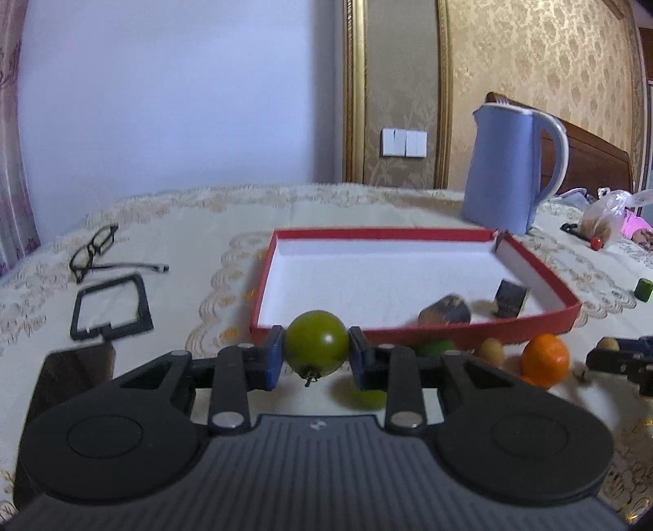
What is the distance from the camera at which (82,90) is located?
68.2 cm

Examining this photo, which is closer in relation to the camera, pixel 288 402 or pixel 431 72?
pixel 288 402

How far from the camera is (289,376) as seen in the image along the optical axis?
20.7 cm

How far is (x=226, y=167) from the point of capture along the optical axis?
0.947 metres

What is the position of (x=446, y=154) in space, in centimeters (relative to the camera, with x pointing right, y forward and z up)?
(46.9, 99.2, 37.9)

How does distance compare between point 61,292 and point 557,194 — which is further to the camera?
point 557,194

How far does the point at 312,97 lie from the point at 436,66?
1.509ft

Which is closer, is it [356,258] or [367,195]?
[356,258]

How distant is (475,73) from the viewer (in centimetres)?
93.1

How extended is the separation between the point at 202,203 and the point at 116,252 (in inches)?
9.20

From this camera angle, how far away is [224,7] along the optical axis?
70.4cm

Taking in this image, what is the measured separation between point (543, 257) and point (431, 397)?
1.171 feet

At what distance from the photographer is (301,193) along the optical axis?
65.0 centimetres

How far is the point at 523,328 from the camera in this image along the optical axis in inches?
8.33

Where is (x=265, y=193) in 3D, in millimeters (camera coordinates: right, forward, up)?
(-117, 662, 145)

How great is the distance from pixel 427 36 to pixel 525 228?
0.787 meters

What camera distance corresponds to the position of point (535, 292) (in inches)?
11.42
